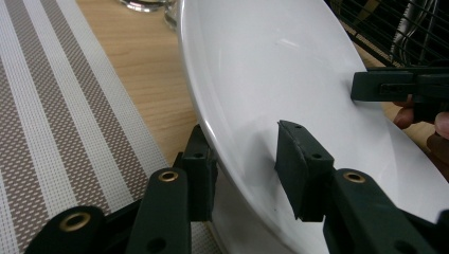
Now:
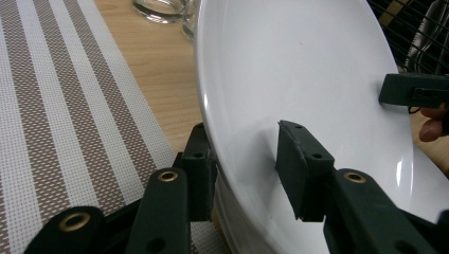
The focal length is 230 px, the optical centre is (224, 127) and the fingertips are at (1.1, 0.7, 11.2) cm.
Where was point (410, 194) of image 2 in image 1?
[396, 182]
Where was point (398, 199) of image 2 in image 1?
[387, 189]
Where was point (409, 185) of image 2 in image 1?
[394, 174]
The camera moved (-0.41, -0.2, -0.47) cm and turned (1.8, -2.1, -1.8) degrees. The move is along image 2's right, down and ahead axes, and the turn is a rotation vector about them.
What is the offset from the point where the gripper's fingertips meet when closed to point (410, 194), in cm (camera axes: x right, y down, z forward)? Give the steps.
Match in image 1: (396, 182)
Lens distortion: small
Corrected for the turn = (396, 182) rotated by (-1.8, 2.1, 1.8) degrees = (409, 197)
Shift in y = 197 − 194 = 3 px, too small to triangulate
Depth ≈ 18.0 cm
Right of the camera ≈ 14.7 cm
Down from the camera ≈ 5.3 cm
From the fingertips = (right, down, depth) − fingertips = (14.7, 5.3, 18.0) − (1.1, 0.7, 11.2) = (13.6, 4.6, 6.8) cm
Would the fingertips close on that exact spot? no
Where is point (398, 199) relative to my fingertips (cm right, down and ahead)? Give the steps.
Match in image 1: (387, 189)
Lens distortion: small
Corrected for the turn = (387, 189) rotated by (-1.8, 2.1, 1.8) degrees = (399, 204)
Shift in y = 204 − 199 = 5 px, too small to triangulate
Depth ≈ 17.5 cm
Right of the camera ≈ 13.4 cm
Down from the camera ≈ 5.6 cm
From the fingertips = (right, down, depth) − fingertips = (13.4, 5.6, 17.5) − (1.1, 0.7, 11.2) = (12.3, 4.9, 6.3) cm
Would the fingertips close on that exact spot? no
